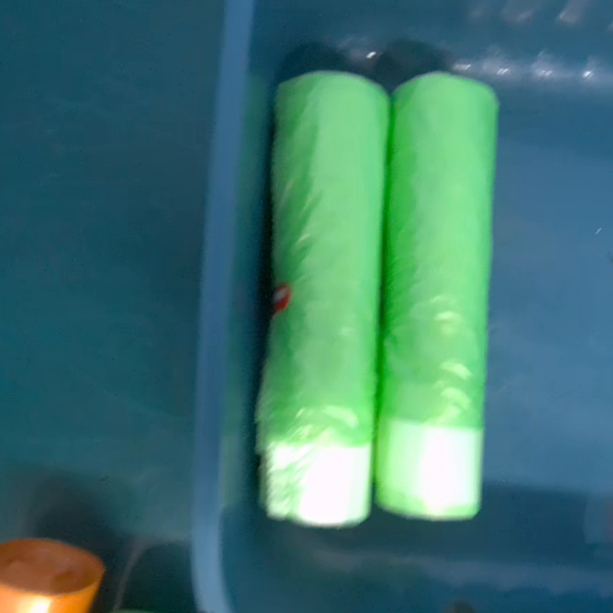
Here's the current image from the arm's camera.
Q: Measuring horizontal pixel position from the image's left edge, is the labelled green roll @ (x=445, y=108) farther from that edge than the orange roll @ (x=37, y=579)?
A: yes
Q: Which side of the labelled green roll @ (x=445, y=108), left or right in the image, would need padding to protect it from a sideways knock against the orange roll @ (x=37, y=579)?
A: left
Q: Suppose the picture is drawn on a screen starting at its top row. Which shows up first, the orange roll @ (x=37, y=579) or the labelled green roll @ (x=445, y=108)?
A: the labelled green roll
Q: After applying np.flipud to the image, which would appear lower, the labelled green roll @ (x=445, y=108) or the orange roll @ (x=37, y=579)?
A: the labelled green roll
